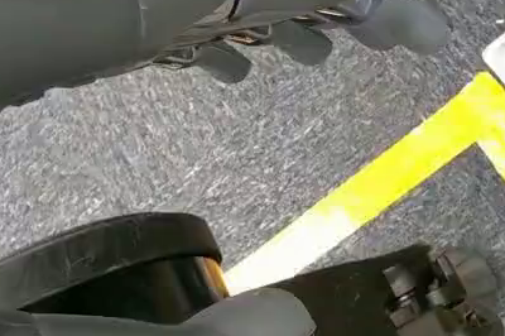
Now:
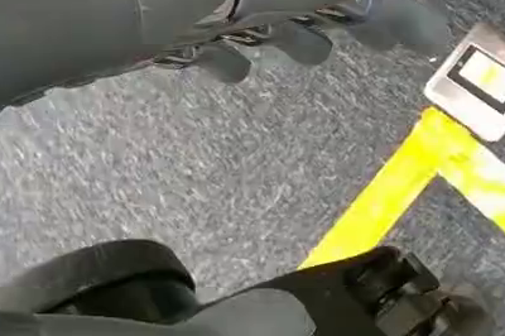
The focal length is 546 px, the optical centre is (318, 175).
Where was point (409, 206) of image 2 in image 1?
[439, 169]
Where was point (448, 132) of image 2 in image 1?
[497, 101]
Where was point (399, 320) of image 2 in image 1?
[421, 335]
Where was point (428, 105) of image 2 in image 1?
[483, 69]
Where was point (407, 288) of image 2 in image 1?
[434, 297]
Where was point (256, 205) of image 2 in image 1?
[285, 133]
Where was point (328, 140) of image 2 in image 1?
[371, 83]
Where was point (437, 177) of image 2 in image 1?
[474, 146]
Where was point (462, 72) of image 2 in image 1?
out of view
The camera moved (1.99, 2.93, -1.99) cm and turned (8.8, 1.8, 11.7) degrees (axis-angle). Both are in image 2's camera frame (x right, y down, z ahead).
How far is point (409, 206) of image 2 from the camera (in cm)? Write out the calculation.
Same point in image 1: (439, 169)
Lens distortion: small
With the camera's turn undone = (439, 169) rotated by (-8.8, -1.8, -11.7) degrees = (427, 230)
Disparity in y = 230 - 206 = 24 px
Pixels from centre = 230 - 175 = 55 px
Depth = (focal length * move down - pixels from centre * move ahead) / disparity = (546 * 2.93 - 55 * (-1.99)) / 24 = (1599.78 - (-109.45)) / 24 = 1709.23 / 24 = 71.2 cm
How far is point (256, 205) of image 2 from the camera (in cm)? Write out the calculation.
Same point in image 1: (285, 133)
Lens distortion: small
With the camera's turn undone = (285, 133) rotated by (-8.8, -1.8, -11.7) degrees = (268, 226)
Disparity in y = 226 - 205 = 21 px
Pixels from centre = 226 - 175 = 51 px
Depth = (focal length * move down - pixels from centre * move ahead) / disparity = (546 * 2.93 - 51 * (-1.99)) / 21 = (1599.78 - (-101.49)) / 21 = 1701.27 / 21 = 81.0 cm
